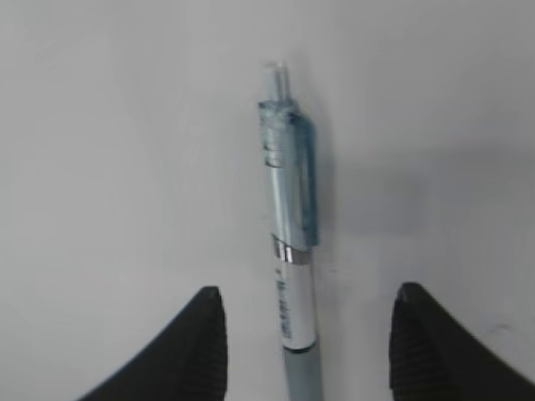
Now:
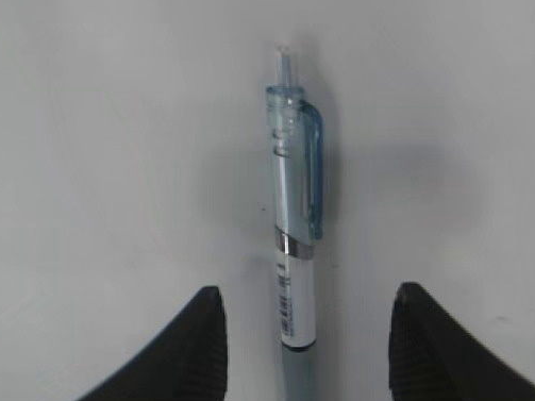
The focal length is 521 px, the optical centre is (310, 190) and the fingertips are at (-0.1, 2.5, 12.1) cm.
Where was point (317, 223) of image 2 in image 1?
[312, 231]
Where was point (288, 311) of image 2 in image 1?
[286, 314]
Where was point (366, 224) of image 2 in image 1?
[362, 232]
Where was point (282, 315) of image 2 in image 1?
[281, 318]
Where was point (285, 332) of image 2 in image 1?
[284, 334]
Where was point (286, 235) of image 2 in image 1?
[281, 242]
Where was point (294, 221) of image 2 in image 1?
[288, 229]
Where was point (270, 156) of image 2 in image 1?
[263, 167]
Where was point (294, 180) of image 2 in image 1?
[286, 189]
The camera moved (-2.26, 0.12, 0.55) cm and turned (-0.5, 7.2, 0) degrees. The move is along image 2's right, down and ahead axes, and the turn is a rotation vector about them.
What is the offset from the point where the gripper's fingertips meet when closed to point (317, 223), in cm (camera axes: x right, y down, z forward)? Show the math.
Match in image 1: (312, 231)
Lens distortion: small
Without the rotation = (312, 231) rotated by (0.5, -7.2, 0) degrees = (246, 227)
Disparity in x = 246 - 317 = -71 px
Pixels from centre = 246 - 310 = -64 px
Depth = (focal length × move right - pixels from centre × move ahead) / disparity = (521 × (-2.26) - (-64) × 0.55) / (-71) = (-1177.46 - (-35.2)) / (-71) = -1142.26 / (-71) = 16.1 cm
Right of the camera = (x - centre x) × depth / focal length = (317 - 310) × 16.1 / 521 = 0.2 cm
Down from the camera = (y - centre y) × depth / focal length = (223 - 190) × 16.1 / 521 = 1.0 cm
From the fingertips = (right, down, depth) - fingertips = (0.2, 1.0, 16.1) - (-0.1, 2.5, 12.1) = (0.3, -1.5, 4.0) cm
Between the fingers? no
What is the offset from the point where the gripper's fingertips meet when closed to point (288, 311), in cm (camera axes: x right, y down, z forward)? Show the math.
Match in image 1: (286, 314)
Lens distortion: small
Without the rotation = (286, 314) rotated by (0.5, -7.2, 0) degrees = (220, 311)
Disparity in x = 220 - 288 = -68 px
Pixels from centre = 220 - 310 = -90 px
Depth = (focal length × move right - pixels from centre × move ahead) / disparity = (521 × (-2.26) - (-90) × 0.55) / (-68) = (-1177.46 - (-49.5)) / (-68) = -1127.96 / (-68) = 16.6 cm
Right of the camera = (x - centre x) × depth / focal length = (288 - 310) × 16.6 / 521 = -0.7 cm
Down from the camera = (y - centre y) × depth / focal length = (311 - 190) × 16.6 / 521 = 3.9 cm
From the fingertips = (right, down, depth) - fingertips = (-0.7, 3.9, 16.6) - (-0.1, 2.5, 12.1) = (-0.6, 1.4, 4.5) cm
Between the fingers? no
